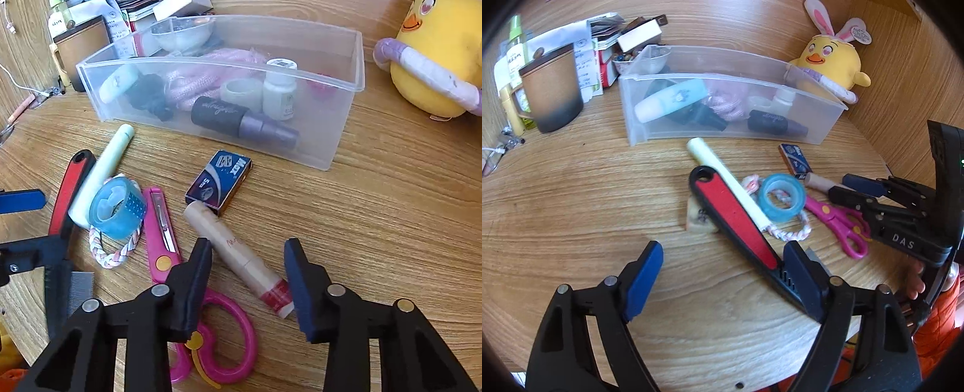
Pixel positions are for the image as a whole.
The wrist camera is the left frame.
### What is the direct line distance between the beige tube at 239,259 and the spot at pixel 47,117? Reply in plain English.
~39.1cm

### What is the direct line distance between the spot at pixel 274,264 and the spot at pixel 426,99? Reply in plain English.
~22.7cm

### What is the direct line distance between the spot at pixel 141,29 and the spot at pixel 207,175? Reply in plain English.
~22.9cm

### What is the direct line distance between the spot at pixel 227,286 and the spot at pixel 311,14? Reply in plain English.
~38.2cm

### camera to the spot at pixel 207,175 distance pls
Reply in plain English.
It's 16.2cm away.

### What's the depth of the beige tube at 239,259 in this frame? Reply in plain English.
Estimated at 11.9cm.

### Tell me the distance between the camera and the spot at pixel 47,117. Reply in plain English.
Close to 27.7cm.

